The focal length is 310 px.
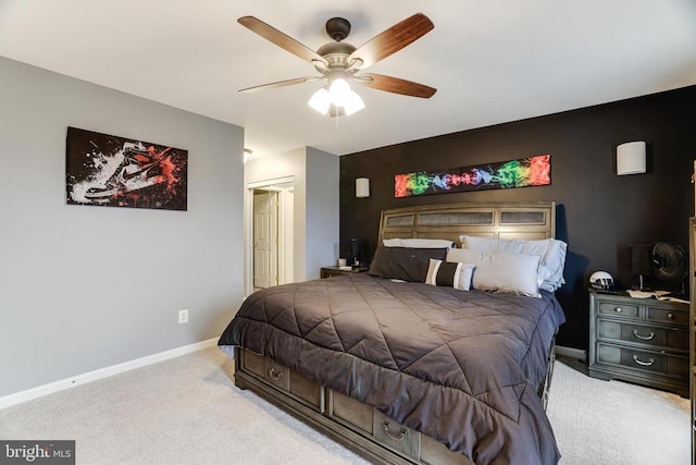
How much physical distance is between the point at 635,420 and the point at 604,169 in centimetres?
215

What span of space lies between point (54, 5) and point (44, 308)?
2.07 metres

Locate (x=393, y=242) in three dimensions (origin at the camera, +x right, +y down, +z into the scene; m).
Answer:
(0.56, 0.12, 3.92)

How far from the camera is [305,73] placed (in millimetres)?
2473

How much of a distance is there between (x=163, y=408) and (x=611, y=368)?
352cm

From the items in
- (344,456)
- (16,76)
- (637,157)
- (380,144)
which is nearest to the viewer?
(344,456)

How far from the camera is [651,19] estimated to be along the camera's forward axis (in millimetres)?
1835

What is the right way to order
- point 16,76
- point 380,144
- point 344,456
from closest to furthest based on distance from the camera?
point 344,456
point 16,76
point 380,144

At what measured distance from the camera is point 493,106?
10.1 ft

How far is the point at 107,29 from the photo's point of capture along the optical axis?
196cm

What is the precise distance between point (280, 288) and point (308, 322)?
0.68 meters

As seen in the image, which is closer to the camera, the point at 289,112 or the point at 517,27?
the point at 517,27

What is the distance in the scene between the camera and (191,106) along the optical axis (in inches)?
123

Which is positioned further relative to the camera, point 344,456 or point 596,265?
point 596,265

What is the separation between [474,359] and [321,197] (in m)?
3.70

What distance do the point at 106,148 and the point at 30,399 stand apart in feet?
6.56

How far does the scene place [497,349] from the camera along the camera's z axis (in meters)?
1.41

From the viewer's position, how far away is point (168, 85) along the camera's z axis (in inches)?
106

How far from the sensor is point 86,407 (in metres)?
2.20

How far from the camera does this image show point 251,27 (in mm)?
1497

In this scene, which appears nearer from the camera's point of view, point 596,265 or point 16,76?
point 16,76

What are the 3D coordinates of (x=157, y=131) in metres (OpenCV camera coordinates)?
(-1.85, -0.98, 3.03)

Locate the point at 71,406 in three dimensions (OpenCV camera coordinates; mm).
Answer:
(-1957, 1230, 2215)
